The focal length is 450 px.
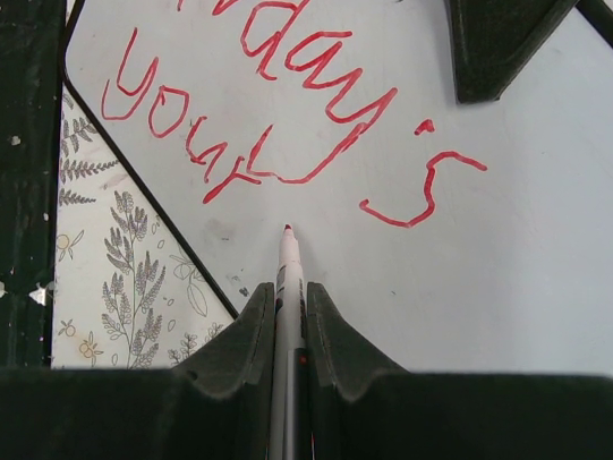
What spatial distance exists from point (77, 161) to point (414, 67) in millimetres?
207

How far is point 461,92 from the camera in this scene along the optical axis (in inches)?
5.84

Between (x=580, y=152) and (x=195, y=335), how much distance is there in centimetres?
20.6

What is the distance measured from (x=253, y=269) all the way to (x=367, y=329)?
0.07m

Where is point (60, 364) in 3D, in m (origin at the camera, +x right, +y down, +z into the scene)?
(-0.140, 0.076, 0.247)

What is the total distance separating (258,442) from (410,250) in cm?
11.7

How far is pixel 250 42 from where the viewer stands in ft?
0.63

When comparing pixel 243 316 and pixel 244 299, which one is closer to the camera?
pixel 243 316

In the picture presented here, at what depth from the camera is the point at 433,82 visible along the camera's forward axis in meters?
0.16

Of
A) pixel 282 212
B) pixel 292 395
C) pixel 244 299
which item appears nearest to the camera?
pixel 292 395

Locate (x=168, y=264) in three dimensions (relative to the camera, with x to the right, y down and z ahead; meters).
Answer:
(-0.081, 0.020, 0.259)

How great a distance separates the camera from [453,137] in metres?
0.16

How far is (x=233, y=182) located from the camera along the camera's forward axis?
0.725ft

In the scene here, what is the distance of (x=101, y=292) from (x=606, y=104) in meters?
0.25

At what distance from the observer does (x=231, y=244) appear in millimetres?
235

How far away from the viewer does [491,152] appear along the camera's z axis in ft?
0.51

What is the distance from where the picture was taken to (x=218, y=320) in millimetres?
256

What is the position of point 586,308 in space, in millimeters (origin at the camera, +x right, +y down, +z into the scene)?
(97, 27, 154)

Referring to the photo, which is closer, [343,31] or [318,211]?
[343,31]

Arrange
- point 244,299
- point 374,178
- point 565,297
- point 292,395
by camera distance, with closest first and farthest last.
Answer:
point 292,395, point 565,297, point 374,178, point 244,299

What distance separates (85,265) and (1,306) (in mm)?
55

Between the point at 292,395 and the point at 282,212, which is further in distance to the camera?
the point at 282,212

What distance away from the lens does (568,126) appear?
0.461ft
